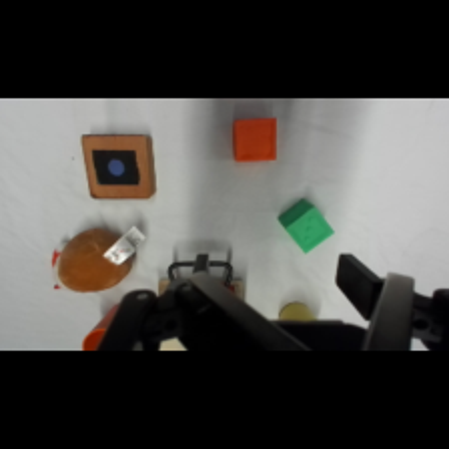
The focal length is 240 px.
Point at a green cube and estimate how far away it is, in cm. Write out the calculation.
Pixel: (303, 221)
Edges: (293, 208), (319, 243)
Size in the image = sqrt((319 - 293)^2 + (243 - 208)^2) = 44 px
Real size ≈ 6.9 cm
Distance = focal length * real size / size in the image = 240 * 6.9 / 44 = 37.6 cm
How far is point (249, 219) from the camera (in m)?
0.421
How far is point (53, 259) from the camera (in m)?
0.428
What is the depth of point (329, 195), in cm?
41.3
